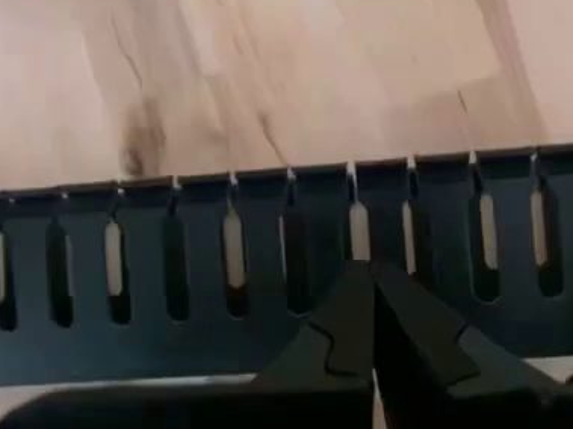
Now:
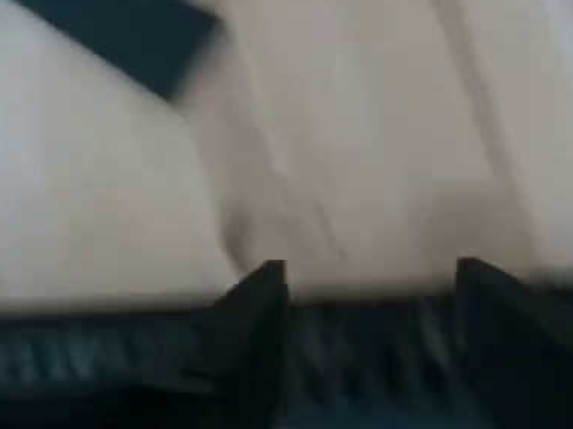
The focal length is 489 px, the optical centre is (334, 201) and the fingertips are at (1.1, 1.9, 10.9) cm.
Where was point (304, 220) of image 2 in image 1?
[242, 130]
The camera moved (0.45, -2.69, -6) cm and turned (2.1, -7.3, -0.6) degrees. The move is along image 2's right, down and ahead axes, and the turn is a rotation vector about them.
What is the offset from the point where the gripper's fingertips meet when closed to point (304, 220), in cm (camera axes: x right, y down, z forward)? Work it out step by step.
Same point in image 1: (242, 130)
Lens distortion: small
Corrected for the turn = (242, 130) rotated by (-2.1, 7.3, 0.6) degrees = (306, 149)
Shift in y = 149 − 220 = -71 px
Pixels from centre = 149 − 201 = -52 px
Depth = (focal length × move down − pixels from centre × move ahead) ÷ shift = (489 × (-2.69) − (-52) × (-6)) ÷ (-71) = (-1315.41 − 312) ÷ (-71) = -1627.41 ÷ (-71) = 22.9 cm
Right of the camera = (x − centre x) × depth ÷ focal length = (304 − 334) × 22.9 ÷ 489 = -1.4 cm
Down from the camera = (y − centre y) × depth ÷ focal length = (220 − 201) × 22.9 ÷ 489 = 0.9 cm
From the fingertips = (right, down, depth) − fingertips = (-1.4, 0.9, 22.9) − (1.1, 1.9, 10.9) = (-2.5, -1.0, 12.0) cm
Between the fingers? no
